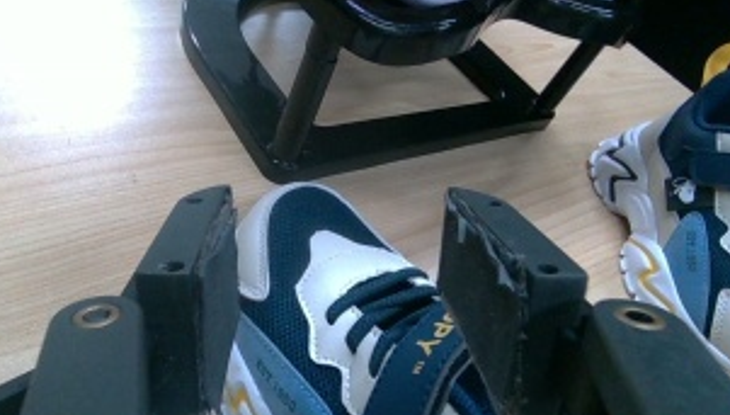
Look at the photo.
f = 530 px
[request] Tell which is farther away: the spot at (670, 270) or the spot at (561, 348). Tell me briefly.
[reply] Looks like the spot at (670, 270).
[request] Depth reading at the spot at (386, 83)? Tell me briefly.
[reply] Roughly 0.403m.
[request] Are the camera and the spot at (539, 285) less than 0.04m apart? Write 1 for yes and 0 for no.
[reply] 0
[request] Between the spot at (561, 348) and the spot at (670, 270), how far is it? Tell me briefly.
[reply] ~0.290m
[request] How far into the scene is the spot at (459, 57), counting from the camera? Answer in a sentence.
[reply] It's about 0.460m away.
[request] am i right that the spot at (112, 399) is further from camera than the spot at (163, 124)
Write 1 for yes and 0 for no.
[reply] 0
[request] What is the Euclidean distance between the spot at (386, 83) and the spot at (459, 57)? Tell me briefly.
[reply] About 0.091m, straight-line.
